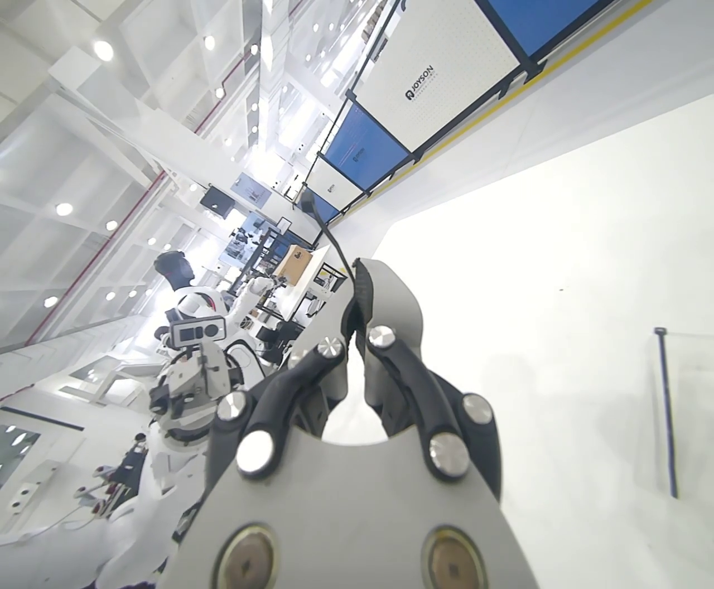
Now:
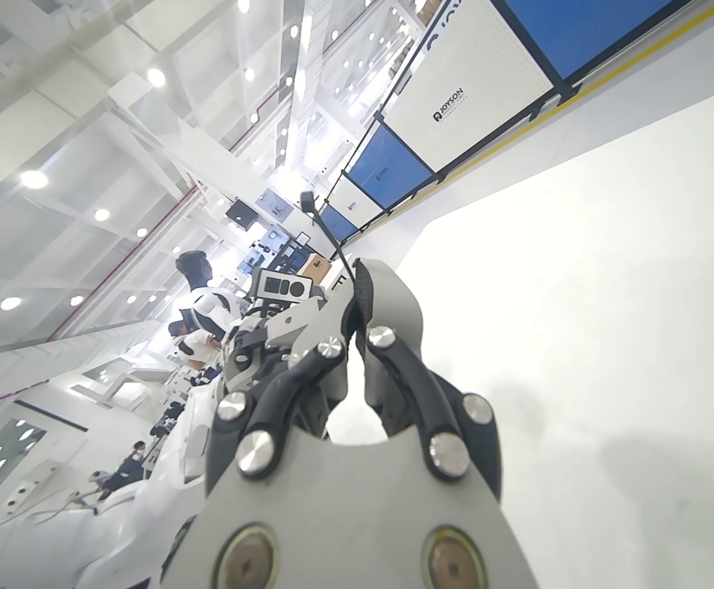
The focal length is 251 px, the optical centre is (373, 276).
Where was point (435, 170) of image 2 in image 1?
[411, 150]
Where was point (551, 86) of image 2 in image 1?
[517, 63]
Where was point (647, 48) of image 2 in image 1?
[611, 24]
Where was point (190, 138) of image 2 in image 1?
[151, 120]
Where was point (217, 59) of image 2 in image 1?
[171, 30]
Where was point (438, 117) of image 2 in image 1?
[410, 95]
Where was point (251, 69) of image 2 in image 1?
[211, 37]
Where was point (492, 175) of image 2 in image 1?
[466, 156]
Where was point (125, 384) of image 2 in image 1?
[116, 381]
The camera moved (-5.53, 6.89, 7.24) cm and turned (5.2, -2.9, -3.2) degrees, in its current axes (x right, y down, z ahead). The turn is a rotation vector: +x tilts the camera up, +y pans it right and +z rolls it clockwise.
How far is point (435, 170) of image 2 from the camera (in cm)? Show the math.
Same point in image 1: (411, 150)
Lens distortion: small
Without the rotation = (411, 150) rotated by (-5.2, 2.9, 3.2) degrees = (429, 179)
Shift in y = 179 - 170 = 9 px, too small to triangulate
Depth ~ 317.8 cm
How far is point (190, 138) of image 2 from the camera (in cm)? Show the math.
Same point in image 1: (151, 120)
Lens distortion: small
Without the rotation = (151, 120) rotated by (-5.2, 2.9, 3.2) degrees = (190, 145)
Shift in y = 145 - 138 = 7 px, too small to triangulate
Depth ~ 360.6 cm
